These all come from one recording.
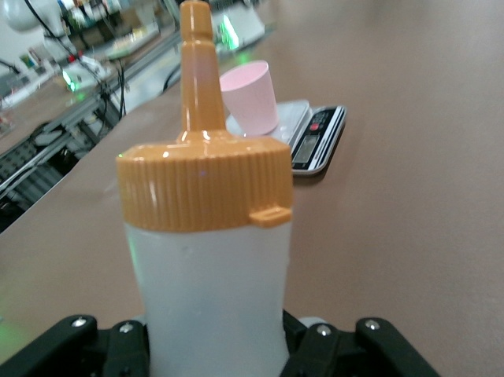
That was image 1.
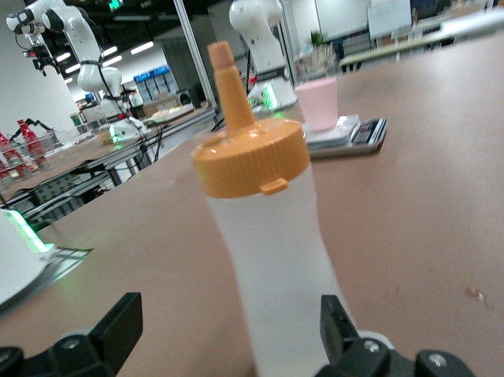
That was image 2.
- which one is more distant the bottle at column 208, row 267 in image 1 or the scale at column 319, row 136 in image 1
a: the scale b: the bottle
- a
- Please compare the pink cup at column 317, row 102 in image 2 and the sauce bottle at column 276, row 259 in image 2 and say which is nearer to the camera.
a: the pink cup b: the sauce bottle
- b
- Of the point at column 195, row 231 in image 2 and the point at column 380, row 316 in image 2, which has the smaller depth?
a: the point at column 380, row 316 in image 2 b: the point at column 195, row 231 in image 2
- a
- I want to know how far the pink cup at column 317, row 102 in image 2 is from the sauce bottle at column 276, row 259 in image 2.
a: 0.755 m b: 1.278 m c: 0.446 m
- c
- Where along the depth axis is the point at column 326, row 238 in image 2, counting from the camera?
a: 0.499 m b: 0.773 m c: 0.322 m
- c
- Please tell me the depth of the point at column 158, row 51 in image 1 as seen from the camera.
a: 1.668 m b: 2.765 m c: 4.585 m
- a
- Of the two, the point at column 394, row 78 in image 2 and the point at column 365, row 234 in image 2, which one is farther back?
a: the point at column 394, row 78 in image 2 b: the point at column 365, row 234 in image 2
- a
